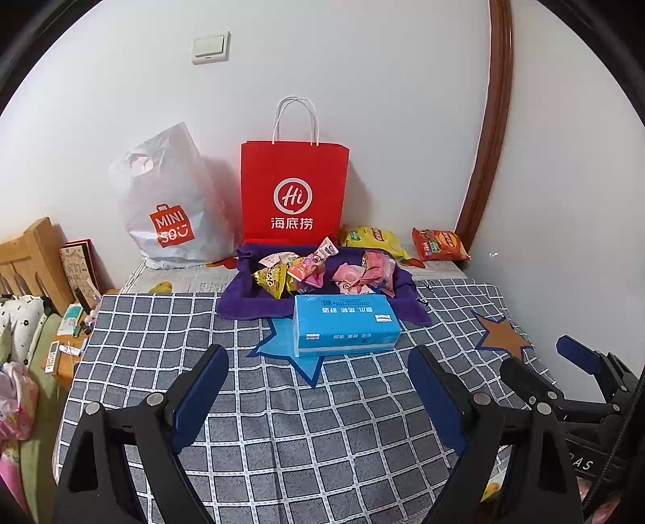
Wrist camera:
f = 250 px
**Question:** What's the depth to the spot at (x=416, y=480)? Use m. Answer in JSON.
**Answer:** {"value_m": 0.208}

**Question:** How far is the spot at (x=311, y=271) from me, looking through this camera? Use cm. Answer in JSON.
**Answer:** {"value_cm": 44.5}

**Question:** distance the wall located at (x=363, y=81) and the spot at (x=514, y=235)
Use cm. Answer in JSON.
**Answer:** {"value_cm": 58.2}

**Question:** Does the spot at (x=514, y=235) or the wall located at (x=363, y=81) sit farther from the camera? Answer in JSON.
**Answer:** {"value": "spot at (x=514, y=235)"}

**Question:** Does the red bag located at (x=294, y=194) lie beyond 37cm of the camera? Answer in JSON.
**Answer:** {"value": true}

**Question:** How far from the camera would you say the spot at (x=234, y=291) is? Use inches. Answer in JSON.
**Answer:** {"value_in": 16.4}

